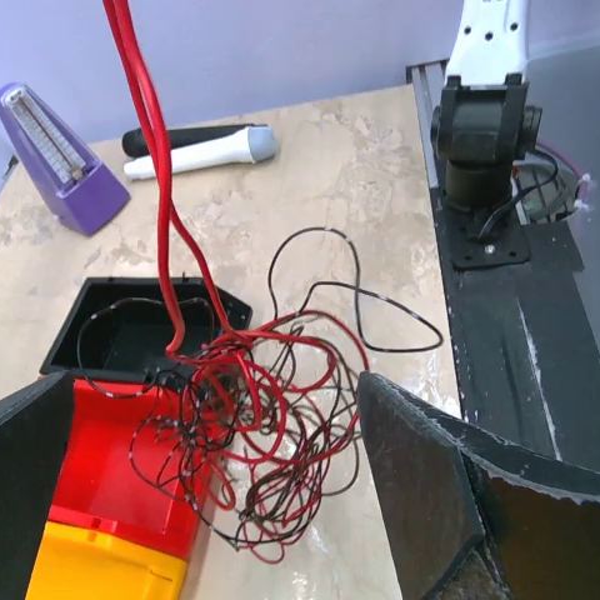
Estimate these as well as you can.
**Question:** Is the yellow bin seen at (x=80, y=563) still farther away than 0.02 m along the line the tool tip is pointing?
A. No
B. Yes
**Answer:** B

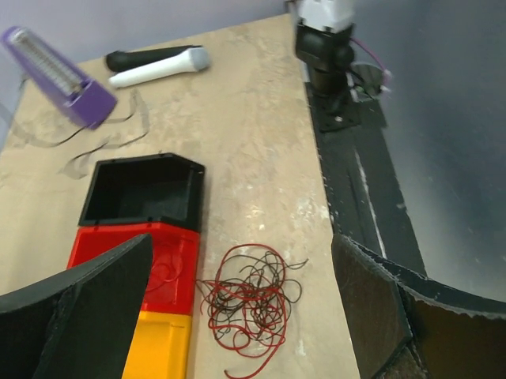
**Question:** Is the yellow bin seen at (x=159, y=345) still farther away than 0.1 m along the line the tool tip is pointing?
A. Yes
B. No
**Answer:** B

